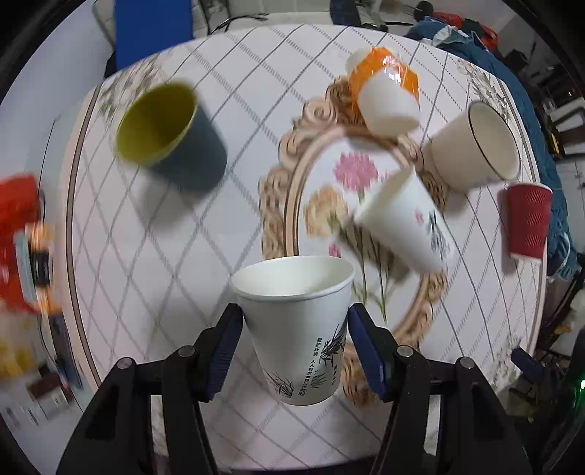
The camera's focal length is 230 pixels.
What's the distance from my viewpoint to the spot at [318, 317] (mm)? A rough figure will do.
around 98 mm

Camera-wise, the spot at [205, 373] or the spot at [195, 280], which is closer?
the spot at [205, 373]

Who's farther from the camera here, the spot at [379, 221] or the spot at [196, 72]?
the spot at [196, 72]

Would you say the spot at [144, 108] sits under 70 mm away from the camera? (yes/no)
no

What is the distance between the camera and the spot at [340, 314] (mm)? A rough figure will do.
around 105 mm

